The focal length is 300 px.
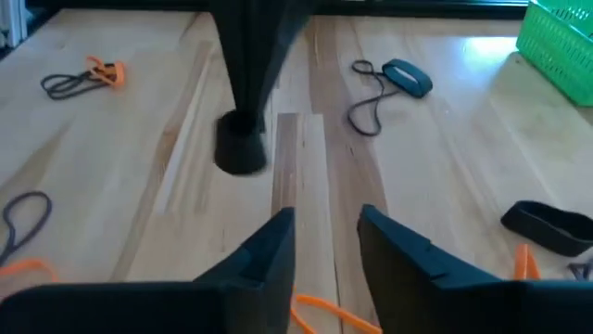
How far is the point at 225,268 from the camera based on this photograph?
2.43 inches

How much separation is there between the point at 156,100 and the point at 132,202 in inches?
4.85

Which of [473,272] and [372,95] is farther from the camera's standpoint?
[372,95]

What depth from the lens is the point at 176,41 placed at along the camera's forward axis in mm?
378

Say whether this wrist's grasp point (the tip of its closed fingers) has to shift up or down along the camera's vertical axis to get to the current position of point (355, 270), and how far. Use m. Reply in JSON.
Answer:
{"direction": "down", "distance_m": 0.049}

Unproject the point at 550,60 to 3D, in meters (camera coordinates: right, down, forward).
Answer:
(0.280, -0.120, 0.337)

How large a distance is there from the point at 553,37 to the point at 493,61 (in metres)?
0.058

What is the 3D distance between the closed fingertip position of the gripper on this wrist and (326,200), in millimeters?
122

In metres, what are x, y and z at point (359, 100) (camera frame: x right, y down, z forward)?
(0.058, -0.068, 0.311)

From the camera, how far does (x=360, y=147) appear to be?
0.268m

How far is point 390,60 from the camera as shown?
334mm

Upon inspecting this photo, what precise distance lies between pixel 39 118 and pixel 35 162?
0.061 meters

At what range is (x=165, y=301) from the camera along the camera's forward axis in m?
0.034

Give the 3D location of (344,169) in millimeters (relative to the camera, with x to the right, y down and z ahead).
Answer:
(35, 2, 251)

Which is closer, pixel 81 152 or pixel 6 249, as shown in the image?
pixel 6 249

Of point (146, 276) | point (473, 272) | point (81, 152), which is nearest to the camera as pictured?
point (473, 272)

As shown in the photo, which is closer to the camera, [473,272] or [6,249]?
[473,272]

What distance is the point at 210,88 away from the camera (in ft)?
1.042

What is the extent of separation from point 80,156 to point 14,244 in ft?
0.263

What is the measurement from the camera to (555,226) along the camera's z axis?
20.8 centimetres

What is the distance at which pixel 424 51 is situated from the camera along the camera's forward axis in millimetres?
380

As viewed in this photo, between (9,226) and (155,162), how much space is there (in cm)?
10.2

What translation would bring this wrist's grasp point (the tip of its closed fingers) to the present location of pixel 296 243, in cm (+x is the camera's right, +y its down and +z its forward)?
(-1.4, 3.4, 9.8)

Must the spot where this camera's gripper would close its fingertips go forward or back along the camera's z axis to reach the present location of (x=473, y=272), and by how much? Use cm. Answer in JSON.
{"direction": "back", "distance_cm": 4.7}

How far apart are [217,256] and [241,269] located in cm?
15.1

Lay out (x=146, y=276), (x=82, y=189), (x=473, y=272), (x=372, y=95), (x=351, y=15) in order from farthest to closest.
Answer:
(x=351, y=15), (x=372, y=95), (x=82, y=189), (x=146, y=276), (x=473, y=272)

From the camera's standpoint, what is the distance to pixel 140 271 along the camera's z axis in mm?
192
